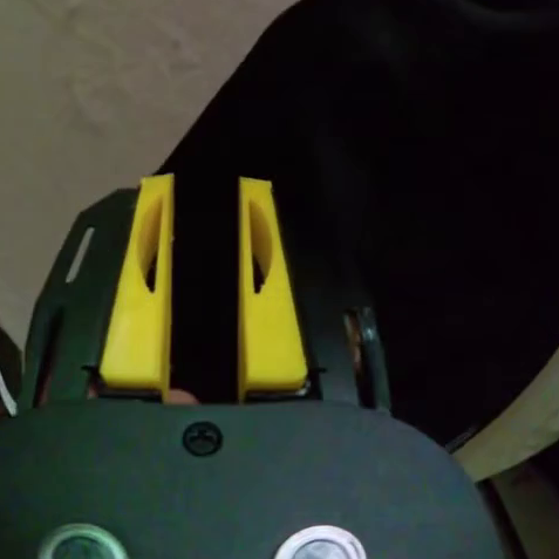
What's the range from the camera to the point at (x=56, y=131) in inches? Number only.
7.7
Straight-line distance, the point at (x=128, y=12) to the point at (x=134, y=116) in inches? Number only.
3.4
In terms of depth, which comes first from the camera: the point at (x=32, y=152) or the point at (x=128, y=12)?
point at (x=128, y=12)
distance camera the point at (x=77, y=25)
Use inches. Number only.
6.7
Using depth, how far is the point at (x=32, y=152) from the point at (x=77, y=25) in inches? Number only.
4.5
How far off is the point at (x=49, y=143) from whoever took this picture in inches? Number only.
7.8
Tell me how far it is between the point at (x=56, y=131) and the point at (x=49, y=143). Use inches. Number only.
0.5
